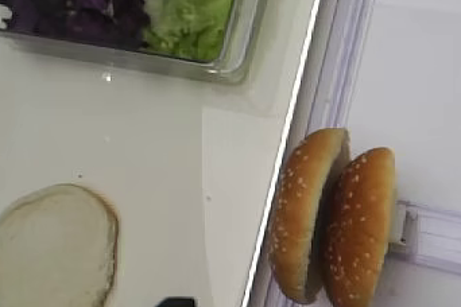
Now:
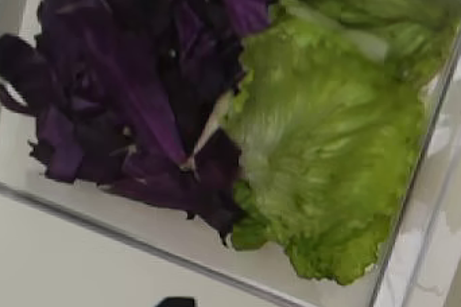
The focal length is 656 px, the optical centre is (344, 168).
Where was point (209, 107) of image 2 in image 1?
out of view
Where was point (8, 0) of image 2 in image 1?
out of view
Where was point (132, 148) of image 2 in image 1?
[72, 12]
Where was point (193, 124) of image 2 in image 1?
out of view
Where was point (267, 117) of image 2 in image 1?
out of view
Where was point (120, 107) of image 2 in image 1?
out of view
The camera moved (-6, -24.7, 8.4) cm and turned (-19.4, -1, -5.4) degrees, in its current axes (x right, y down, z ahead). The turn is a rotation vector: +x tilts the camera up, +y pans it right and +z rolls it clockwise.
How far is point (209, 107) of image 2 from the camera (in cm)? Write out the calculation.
Match in image 1: out of view, so can't triangulate
Depth by eye ~ 27.6 cm
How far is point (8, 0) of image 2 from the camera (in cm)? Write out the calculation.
Match in image 1: out of view, so can't triangulate
Depth by eye ~ 28.4 cm
